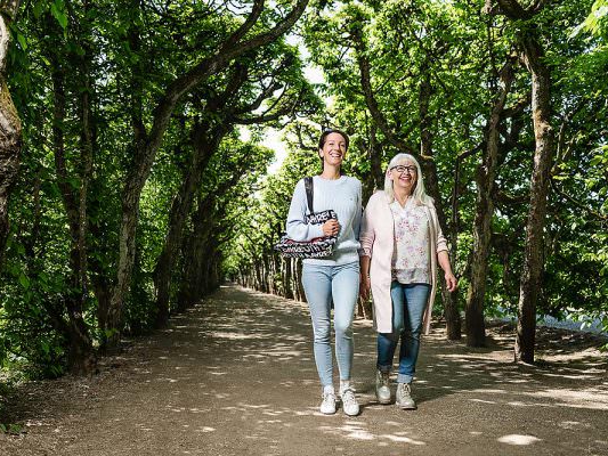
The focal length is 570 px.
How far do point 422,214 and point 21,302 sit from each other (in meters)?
4.55

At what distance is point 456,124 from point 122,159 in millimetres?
8789

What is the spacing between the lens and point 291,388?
6.40 meters

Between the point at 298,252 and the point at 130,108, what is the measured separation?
526 centimetres

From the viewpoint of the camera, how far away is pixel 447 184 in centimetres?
1785

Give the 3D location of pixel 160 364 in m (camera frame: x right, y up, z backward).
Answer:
(-2.11, -2.00, -8.29)

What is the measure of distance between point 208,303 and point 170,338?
15583mm

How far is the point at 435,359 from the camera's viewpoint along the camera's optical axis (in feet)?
30.3

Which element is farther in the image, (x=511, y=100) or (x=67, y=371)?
(x=511, y=100)

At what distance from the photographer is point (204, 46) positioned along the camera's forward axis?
1242cm

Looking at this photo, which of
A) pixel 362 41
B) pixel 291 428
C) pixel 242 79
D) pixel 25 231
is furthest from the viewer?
pixel 242 79

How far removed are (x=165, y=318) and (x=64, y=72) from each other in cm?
839

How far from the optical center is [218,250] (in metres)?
50.4

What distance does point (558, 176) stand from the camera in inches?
406

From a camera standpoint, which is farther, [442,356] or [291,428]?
[442,356]

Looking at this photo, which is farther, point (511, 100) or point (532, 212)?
point (511, 100)

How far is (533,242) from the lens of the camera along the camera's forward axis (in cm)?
882

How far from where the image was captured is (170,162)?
1687 centimetres

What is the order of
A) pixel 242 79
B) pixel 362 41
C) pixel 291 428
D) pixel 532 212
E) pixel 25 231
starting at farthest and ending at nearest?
1. pixel 242 79
2. pixel 362 41
3. pixel 532 212
4. pixel 25 231
5. pixel 291 428

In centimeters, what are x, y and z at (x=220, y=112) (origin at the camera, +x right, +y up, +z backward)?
(-235, 326, -1591)

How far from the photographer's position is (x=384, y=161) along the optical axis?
60.4 feet

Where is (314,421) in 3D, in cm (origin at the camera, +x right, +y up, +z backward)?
(9, -163, -478)

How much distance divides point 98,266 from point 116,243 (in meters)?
0.55
